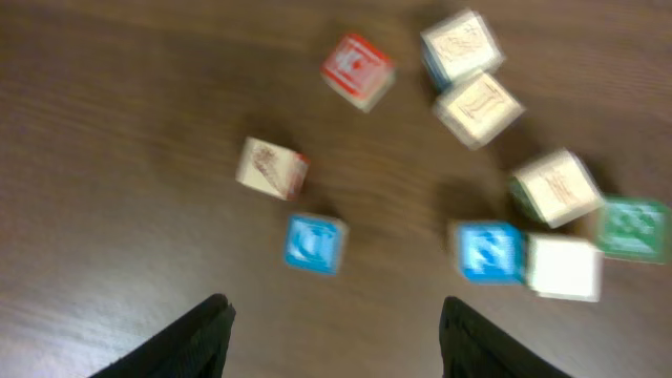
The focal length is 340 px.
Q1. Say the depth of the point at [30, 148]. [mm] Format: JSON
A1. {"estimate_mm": 283}

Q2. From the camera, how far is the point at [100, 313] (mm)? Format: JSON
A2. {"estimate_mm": 270}

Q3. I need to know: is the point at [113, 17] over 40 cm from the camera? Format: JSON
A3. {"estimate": false}

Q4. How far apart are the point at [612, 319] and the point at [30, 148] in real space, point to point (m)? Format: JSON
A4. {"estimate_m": 0.447}

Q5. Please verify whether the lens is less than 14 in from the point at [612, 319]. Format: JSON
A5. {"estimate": true}

